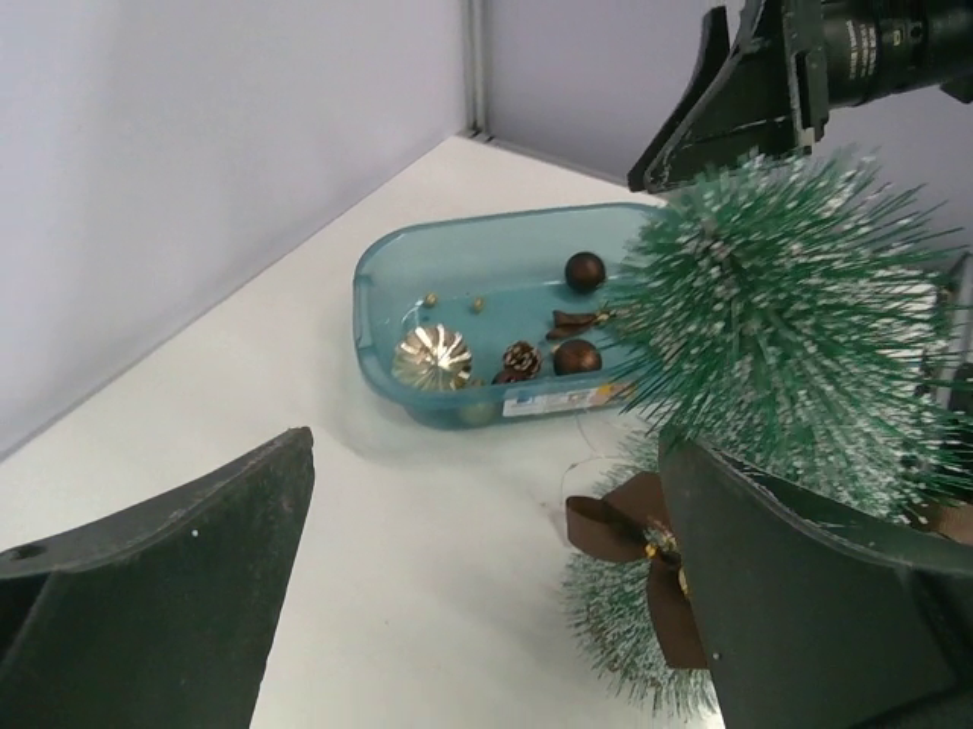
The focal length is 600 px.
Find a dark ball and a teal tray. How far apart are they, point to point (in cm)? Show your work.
Dark ball: pixel (583, 269), depth ≈ 66.7 cm
Teal tray: pixel (502, 258), depth ≈ 68.1 cm
Offset across the image ≈ 9.1 cm
Depth offset = 68.1 − 66.7 = 1.4 cm
Distance = √(offset across the image² + depth offset²) = √(9.1² + 1.4²) = 9.2 cm
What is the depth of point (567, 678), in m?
0.42
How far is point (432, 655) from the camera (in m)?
0.44
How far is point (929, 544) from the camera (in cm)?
7.5
